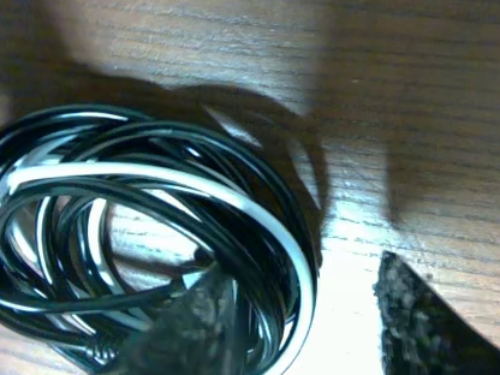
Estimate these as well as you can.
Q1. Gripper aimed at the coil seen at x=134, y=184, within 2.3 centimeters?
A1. No.

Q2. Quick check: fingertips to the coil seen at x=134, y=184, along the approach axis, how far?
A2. Approx. 0.5 inches.

